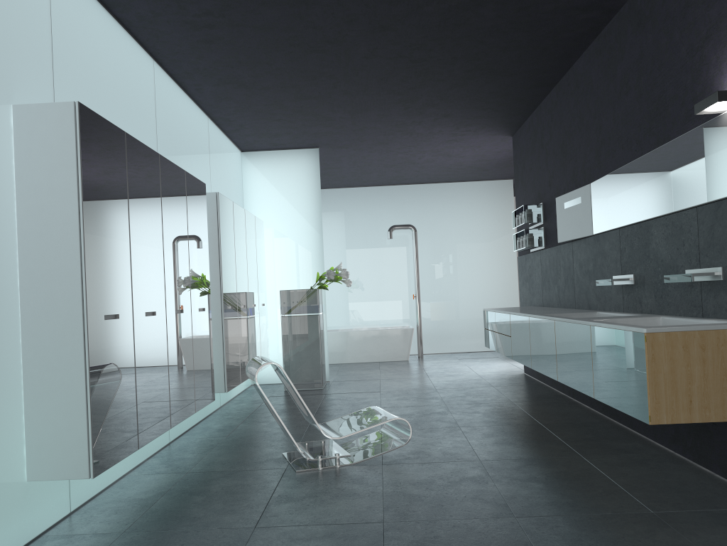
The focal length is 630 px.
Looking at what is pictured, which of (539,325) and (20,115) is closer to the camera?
(20,115)

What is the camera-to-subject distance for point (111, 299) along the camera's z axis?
4037 millimetres

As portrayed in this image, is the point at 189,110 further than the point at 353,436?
Yes

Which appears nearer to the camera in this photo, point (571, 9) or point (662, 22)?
point (662, 22)

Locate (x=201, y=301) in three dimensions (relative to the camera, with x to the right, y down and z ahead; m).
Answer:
(-1.57, 0.14, 6.08)

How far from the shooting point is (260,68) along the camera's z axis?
261 inches

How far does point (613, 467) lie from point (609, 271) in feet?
7.05

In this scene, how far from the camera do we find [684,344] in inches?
143

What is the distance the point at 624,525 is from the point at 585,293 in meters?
3.69

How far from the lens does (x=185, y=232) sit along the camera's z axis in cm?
568

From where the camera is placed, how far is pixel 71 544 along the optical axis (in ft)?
11.9

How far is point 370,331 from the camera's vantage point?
41.9 ft

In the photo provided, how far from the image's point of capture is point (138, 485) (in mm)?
4765

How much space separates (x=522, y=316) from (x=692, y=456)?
7.84 feet

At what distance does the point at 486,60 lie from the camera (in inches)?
263

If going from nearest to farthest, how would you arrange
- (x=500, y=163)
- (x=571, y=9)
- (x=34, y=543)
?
(x=34, y=543)
(x=571, y=9)
(x=500, y=163)

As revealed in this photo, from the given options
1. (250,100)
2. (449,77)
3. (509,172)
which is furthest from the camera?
(509,172)

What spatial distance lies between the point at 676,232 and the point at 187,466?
430 centimetres

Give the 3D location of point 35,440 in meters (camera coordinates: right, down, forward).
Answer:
(-1.92, 0.90, 3.68)

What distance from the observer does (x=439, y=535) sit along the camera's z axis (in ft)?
11.5

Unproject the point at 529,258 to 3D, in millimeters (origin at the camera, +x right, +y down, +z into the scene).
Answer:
(2445, -415, 9243)

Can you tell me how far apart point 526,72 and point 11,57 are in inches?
208

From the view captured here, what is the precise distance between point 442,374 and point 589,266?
13.8 feet
